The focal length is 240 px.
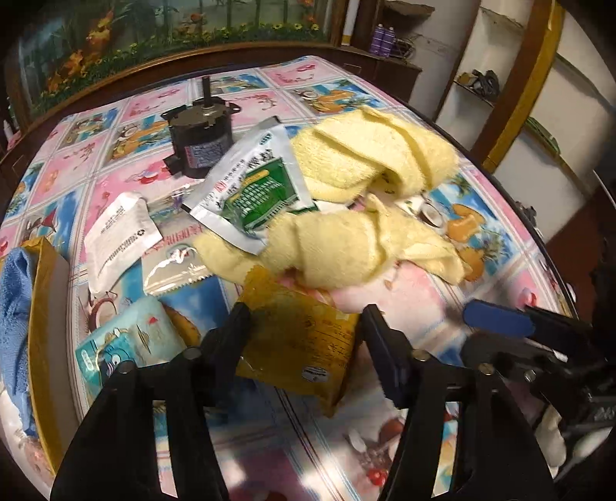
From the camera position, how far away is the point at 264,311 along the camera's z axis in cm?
11.3

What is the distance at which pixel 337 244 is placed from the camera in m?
0.124

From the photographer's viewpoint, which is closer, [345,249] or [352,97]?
[345,249]

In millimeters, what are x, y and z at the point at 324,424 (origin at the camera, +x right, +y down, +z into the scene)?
(11, 96, 107)

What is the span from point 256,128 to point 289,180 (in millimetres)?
40

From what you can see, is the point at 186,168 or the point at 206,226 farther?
the point at 186,168

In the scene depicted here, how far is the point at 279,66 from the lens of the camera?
42.8 centimetres

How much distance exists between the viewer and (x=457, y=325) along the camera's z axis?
0.148 metres

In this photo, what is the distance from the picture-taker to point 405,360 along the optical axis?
0.073 m

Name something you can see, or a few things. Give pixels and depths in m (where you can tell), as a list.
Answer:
- gold box [42,347]
- yellow snack bag [300,339]: 0.107 m
- desk [424,308]: 0.154 m

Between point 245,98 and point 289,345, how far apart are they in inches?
14.46

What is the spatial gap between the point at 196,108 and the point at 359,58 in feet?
4.346

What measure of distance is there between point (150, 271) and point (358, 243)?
131 millimetres

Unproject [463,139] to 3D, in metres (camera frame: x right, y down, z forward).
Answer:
(0.899, -0.641, 1.014)

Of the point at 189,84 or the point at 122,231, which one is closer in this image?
the point at 122,231

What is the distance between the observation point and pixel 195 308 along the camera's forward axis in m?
0.135

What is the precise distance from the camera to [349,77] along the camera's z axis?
0.371m

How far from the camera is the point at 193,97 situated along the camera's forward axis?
31.1 centimetres
